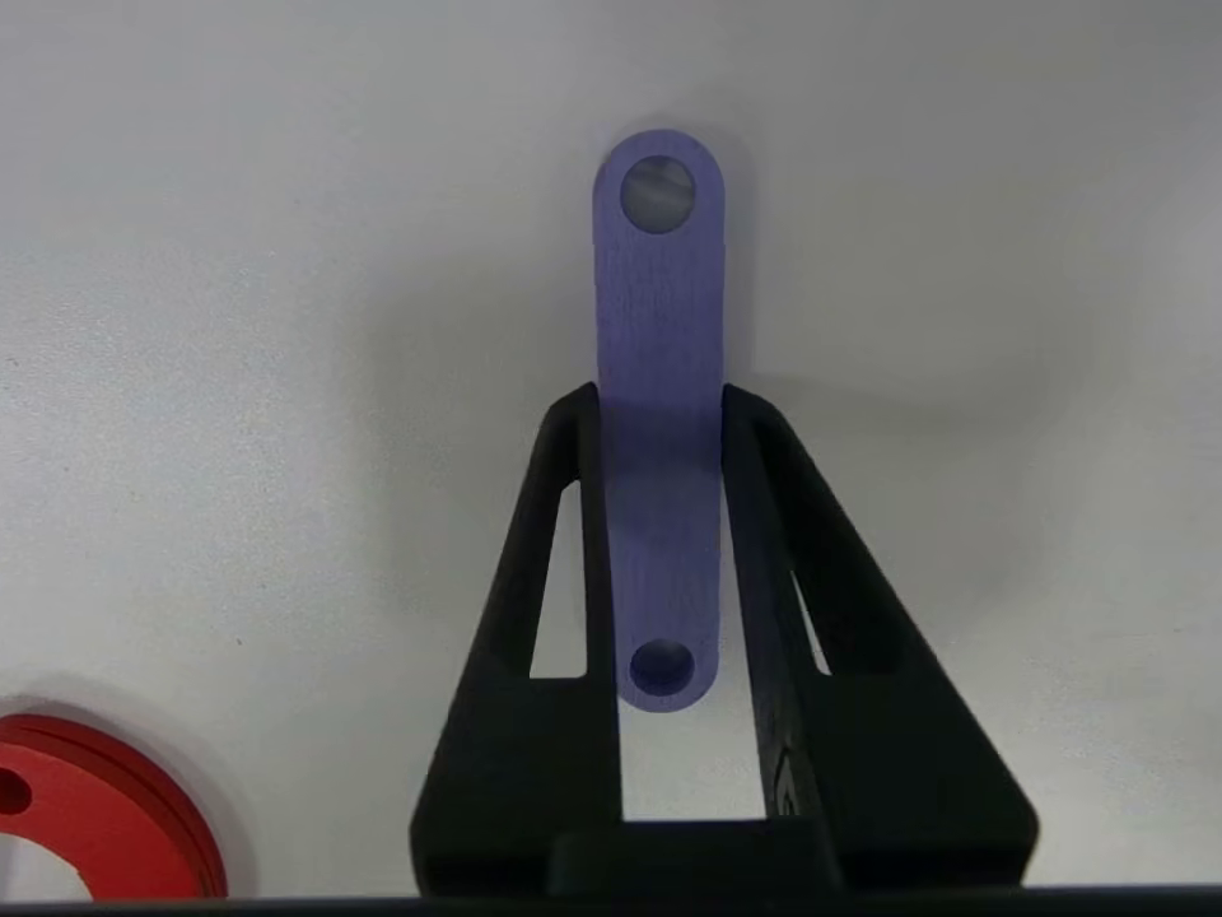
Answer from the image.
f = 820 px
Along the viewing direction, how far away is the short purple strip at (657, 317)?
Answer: That's 10.7cm.
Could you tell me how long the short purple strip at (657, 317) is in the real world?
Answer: My estimate is 8.1cm.
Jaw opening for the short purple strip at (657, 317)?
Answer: I'd say 1.6cm.
